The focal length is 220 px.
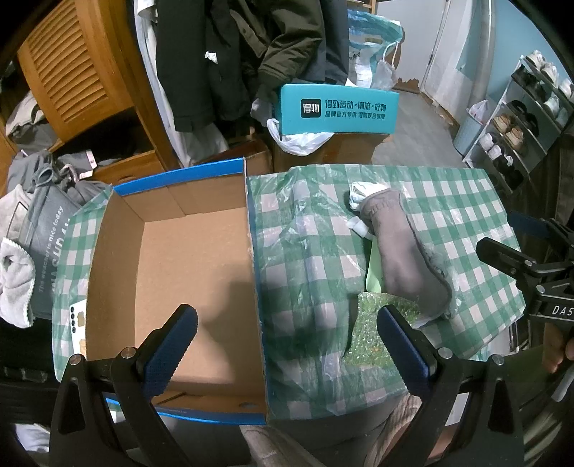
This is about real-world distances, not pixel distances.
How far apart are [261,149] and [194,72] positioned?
1.237 feet

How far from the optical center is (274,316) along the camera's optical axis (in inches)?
11.38

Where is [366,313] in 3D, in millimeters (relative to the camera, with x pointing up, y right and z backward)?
(-87, 98, -247)

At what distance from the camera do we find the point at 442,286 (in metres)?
0.25

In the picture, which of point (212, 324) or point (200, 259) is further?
point (200, 259)

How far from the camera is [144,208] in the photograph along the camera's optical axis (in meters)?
0.32

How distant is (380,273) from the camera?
284mm

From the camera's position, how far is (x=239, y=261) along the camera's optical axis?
326 mm

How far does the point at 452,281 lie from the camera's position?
0.28 meters

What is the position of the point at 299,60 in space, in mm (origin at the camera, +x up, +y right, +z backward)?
(410, 30, -374)

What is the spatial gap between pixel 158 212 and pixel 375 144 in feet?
2.11

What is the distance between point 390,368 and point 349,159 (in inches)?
24.07

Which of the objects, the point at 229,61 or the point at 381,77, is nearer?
the point at 229,61

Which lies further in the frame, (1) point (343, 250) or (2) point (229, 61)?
(2) point (229, 61)

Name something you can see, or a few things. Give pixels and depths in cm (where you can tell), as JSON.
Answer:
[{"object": "open blue cardboard box", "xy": [168, 284], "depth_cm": 30.8}, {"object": "shoe rack", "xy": [531, 125]}, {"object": "long grey fabric pouch", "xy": [405, 258], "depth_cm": 25.8}, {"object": "phone", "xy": [77, 321]}]

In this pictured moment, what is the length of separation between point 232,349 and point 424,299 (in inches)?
10.46

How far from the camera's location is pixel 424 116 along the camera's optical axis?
1.16m

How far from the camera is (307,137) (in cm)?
51.5
